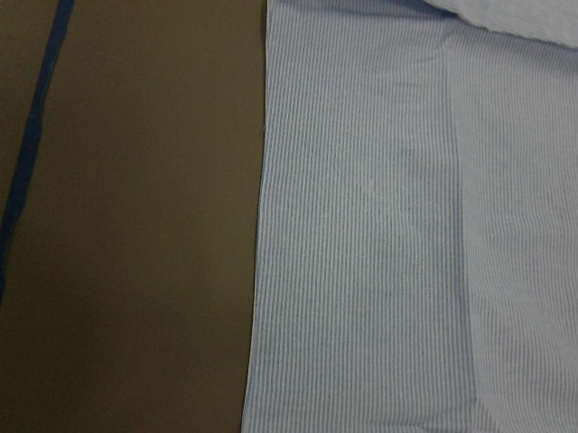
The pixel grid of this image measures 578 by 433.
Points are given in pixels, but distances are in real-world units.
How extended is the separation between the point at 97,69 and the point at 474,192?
25.7cm

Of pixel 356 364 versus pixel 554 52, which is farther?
pixel 554 52

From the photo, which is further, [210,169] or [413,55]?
[413,55]

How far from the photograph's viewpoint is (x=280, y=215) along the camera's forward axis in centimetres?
25.8

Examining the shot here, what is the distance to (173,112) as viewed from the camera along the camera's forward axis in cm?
26.6

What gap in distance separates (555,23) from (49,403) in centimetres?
42.6

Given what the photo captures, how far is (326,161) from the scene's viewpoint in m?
0.27

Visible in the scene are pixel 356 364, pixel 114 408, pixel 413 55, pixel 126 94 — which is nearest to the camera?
pixel 114 408

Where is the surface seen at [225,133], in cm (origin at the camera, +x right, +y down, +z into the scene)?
(-4.1, -5.4, 26.7)

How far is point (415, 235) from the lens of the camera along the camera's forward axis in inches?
10.53

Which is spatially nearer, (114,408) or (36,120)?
(114,408)

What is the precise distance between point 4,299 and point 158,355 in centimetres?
8.7

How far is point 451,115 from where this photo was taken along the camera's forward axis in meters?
0.29

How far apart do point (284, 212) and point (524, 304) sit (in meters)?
0.16

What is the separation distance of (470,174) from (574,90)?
0.392 feet

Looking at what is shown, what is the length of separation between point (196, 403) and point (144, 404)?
0.03m

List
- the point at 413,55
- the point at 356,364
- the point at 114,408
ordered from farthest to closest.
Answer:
the point at 413,55, the point at 356,364, the point at 114,408

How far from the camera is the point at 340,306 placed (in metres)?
0.25

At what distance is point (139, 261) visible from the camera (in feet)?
0.79

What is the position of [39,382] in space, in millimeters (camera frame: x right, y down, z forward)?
(-129, 85, 216)

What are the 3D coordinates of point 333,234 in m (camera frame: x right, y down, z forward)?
(0.027, 0.009, 0.260)

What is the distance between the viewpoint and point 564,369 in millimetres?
257

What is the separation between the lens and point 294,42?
29.1 centimetres
